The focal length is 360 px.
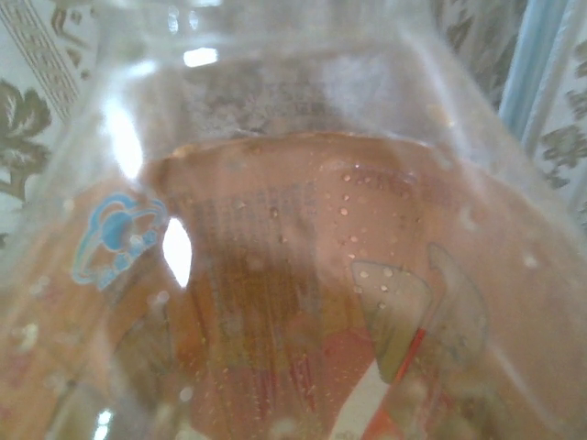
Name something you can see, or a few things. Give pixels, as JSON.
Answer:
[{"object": "clear bottle", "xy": [293, 275]}]

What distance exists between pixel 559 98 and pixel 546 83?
2.9cm

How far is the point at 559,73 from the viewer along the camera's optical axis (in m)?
0.501

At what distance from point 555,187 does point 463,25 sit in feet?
1.171

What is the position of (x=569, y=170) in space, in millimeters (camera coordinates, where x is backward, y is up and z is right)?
(-557, 80, 429)

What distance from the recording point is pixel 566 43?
1.567 feet

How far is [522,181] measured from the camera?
0.570 m

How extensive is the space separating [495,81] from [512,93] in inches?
2.21

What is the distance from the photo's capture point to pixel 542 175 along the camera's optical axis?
0.588 meters

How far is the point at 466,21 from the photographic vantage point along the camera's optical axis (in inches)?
15.05

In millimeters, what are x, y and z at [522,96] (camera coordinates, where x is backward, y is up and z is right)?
(-530, 186, 338)

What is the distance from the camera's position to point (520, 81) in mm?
516

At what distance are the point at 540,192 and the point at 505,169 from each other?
68 millimetres

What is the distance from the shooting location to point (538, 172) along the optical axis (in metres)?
0.585

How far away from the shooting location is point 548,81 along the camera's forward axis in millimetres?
514
